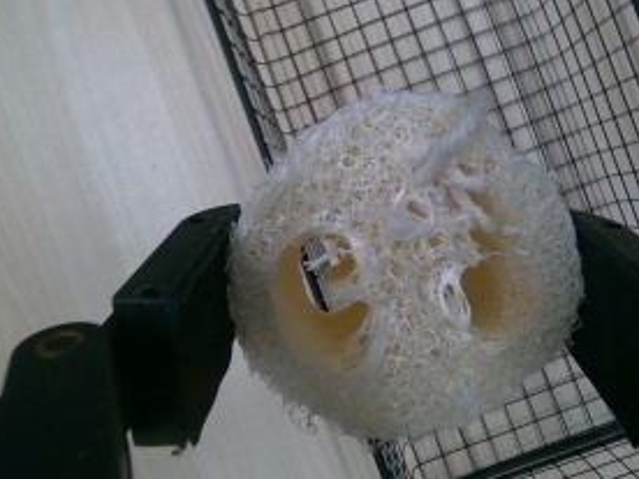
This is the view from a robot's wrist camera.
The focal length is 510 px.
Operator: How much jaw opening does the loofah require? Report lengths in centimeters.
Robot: 5.2
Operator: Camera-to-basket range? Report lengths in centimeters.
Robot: 26.0
